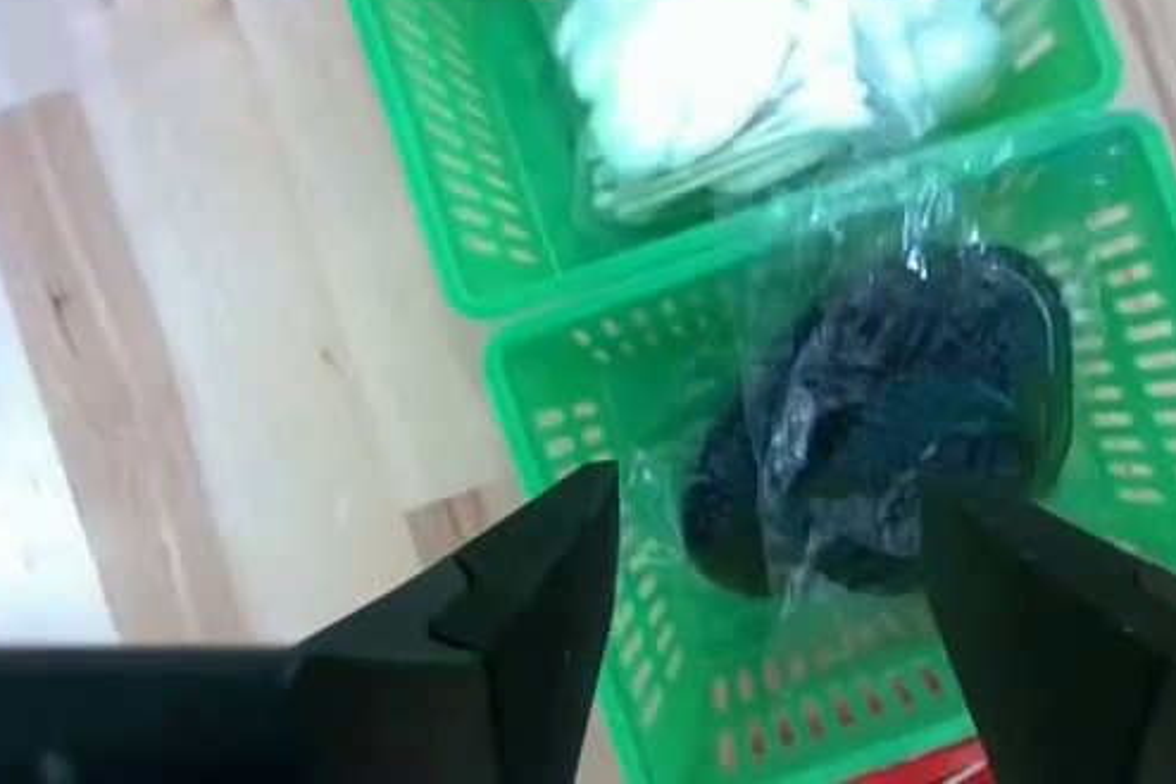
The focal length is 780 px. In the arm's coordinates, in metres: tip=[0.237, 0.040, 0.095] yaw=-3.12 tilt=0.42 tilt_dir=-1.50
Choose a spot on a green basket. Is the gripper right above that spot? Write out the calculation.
Green basket: at (1172, 380)
Where the gripper would land: (751, 462)
Gap right in the image ≈ 0.097 m
Gap up in the image ≈ 0.018 m
Image right, in the arm's axes = (cos(yaw), sin(yaw)) = (cos(-3.12), sin(-3.12)) = (-1.000, -0.022)
Image up, in the arm's axes = (-sin(yaw), cos(yaw)) = (0.022, -1.000)
Move = gap right × image right + gap up × image up = 0.097 × (-1.000, -0.022) + 0.018 × (0.022, -1.000) = (-0.097, -0.020) m
Goal = tip + move = (0.237, 0.040) + (-0.097, -0.020) = (0.140, 0.020) m
Length of the move = √((-0.097)² + (-0.020)²) = 0.099 m
Lined up (within 0.02 m)? 0.099 ≥ 0.02, so no
